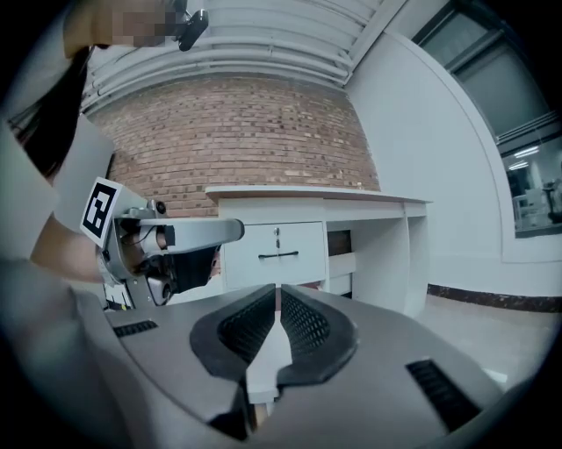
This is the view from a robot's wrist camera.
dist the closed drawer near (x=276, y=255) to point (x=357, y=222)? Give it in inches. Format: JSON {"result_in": 30.5}
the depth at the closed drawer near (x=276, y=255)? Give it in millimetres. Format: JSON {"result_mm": 372}
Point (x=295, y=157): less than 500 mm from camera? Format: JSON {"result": false}
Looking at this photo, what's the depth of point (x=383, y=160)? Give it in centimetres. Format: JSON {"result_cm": 112.6}
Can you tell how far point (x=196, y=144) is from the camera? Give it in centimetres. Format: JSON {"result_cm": 88.5}
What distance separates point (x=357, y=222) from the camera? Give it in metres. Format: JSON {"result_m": 0.877}
